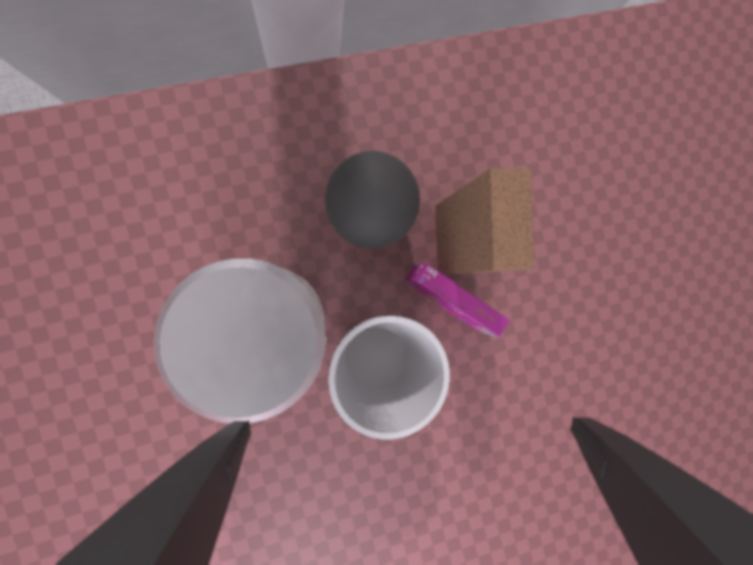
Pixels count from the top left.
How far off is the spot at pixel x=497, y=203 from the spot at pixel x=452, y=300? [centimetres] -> Roughly 8.0 cm.
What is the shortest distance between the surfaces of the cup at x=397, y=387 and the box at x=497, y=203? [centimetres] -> Roughly 4.3 cm.
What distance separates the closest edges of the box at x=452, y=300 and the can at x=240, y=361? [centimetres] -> Roughly 6.4 cm.
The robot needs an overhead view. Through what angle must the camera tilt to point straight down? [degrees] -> Roughly 8 degrees.
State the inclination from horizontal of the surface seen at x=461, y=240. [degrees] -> Roughly 90 degrees.
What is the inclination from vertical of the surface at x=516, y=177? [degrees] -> Roughly 88 degrees.
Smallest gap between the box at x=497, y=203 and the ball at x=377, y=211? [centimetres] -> Roughly 2.2 cm.
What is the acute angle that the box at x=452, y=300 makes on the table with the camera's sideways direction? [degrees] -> Roughly 33 degrees.
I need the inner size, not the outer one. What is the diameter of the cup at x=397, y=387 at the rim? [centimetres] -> Roughly 6.6 cm.
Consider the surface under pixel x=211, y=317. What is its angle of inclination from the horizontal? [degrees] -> Roughly 0 degrees.
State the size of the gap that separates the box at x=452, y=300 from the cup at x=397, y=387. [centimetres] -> Roughly 2.6 cm.
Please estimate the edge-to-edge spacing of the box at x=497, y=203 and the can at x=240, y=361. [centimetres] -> Roughly 9.2 cm.
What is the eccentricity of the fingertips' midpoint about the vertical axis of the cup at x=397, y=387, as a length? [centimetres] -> Roughly 1.6 cm.
